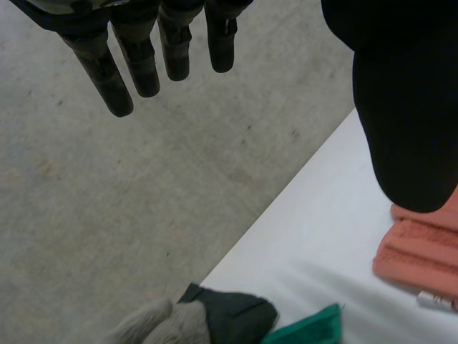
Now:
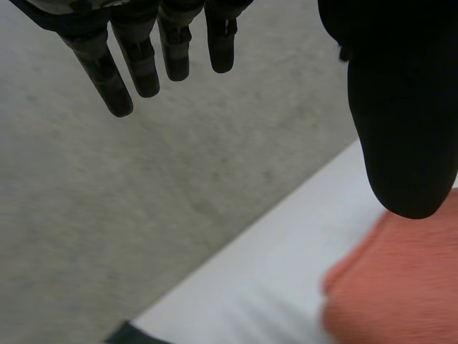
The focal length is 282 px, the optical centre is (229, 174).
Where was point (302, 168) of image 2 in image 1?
[326, 121]
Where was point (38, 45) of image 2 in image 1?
[55, 51]
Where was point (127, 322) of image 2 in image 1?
[192, 283]
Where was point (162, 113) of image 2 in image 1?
[181, 93]
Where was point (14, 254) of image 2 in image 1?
[79, 246]
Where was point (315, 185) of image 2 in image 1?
[343, 133]
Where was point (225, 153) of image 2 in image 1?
[248, 119]
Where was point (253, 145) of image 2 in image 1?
[274, 106]
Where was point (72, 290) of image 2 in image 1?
[135, 270]
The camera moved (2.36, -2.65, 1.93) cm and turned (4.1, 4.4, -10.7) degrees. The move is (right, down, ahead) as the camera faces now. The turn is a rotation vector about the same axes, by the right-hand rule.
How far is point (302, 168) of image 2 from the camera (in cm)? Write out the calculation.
Same point in image 1: (326, 121)
Lens distortion: small
Without the rotation = (326, 121) rotated by (-4.1, -4.4, 10.7) degrees = (308, 159)
Disparity in y = 159 - 168 = -9 px, too small to triangulate
Estimated depth ~ 74.8 cm
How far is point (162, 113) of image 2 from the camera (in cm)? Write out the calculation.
Same point in image 1: (181, 93)
Lens distortion: small
Without the rotation = (181, 93) rotated by (-4.1, -4.4, 10.7) degrees = (174, 104)
Disparity in x = 174 - 162 = 12 px
Pixels from centre = 174 - 229 = -55 px
Depth = (focal length * move right - pixels from centre * move ahead) / disparity = (282 * 2.36 - (-55) * 1.93) / 12 = (665.52 - (-106.15)) / 12 = 771.67 / 12 = 64.3 cm
